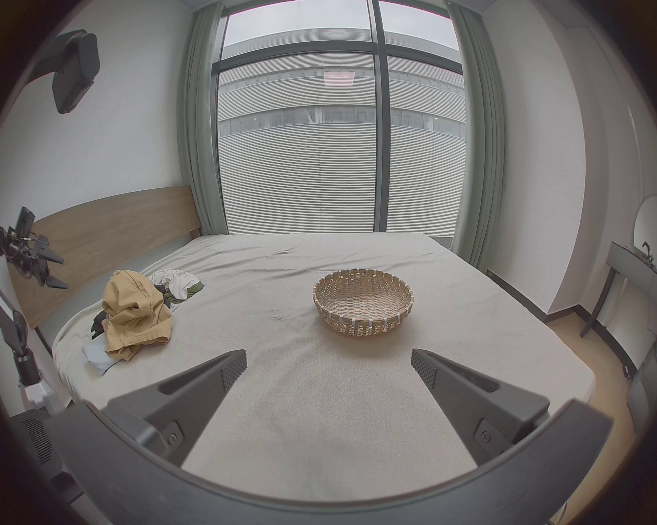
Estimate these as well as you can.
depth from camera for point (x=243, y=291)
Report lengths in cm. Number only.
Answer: 62.4
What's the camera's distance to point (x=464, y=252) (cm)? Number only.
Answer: 130.8
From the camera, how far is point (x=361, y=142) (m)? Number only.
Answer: 1.256
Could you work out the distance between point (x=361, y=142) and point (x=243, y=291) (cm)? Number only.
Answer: 137.9
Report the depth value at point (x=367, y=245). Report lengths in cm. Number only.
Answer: 107.5
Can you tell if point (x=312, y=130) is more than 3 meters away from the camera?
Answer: no
